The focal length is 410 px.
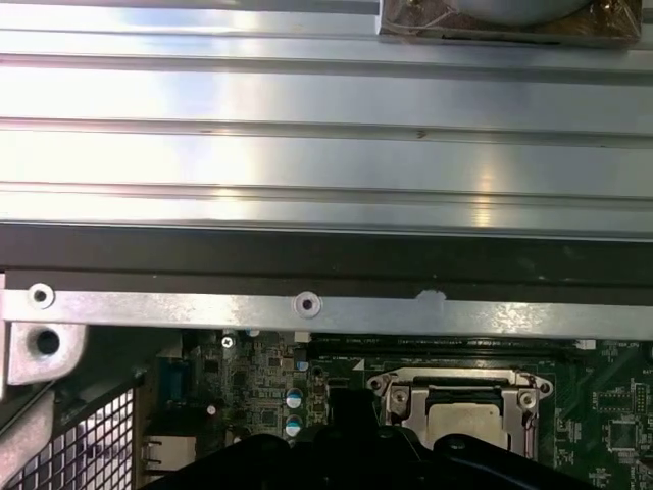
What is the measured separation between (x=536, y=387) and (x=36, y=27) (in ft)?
1.20

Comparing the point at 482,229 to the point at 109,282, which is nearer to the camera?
the point at 109,282

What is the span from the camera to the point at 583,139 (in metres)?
0.26

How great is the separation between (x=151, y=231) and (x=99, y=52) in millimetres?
238

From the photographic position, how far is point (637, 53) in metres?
0.26

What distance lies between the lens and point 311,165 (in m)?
0.25

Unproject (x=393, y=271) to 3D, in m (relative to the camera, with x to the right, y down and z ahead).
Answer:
(0.013, 0.004, 0.074)

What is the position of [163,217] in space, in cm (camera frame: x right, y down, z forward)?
(-10.0, -2.0, 25.2)

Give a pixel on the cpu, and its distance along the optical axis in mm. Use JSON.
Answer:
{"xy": [468, 423], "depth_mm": 214}

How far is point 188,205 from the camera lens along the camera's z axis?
25.2 cm

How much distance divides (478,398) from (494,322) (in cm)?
16.5

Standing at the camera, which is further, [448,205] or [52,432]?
[448,205]

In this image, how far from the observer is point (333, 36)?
253 millimetres

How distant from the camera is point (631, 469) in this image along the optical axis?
22.3 centimetres

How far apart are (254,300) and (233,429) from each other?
0.17 metres

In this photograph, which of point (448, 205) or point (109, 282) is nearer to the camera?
point (109, 282)

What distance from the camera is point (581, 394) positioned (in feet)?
0.73

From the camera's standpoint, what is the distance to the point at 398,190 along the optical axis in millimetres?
255
